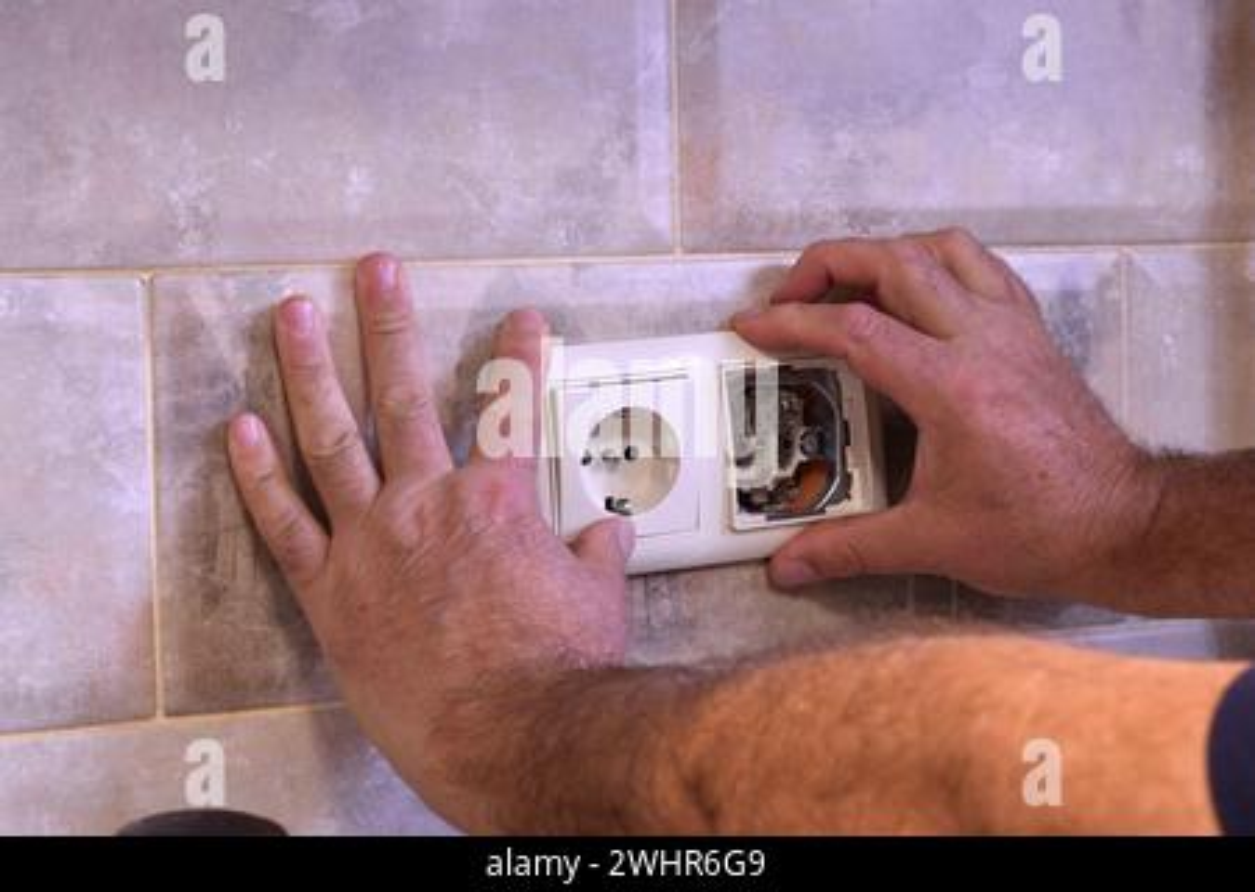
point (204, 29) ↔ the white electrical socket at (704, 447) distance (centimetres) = 28
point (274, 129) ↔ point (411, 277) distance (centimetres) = 8
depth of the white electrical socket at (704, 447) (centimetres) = 96
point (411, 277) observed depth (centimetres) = 92
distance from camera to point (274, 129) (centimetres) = 90
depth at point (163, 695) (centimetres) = 91
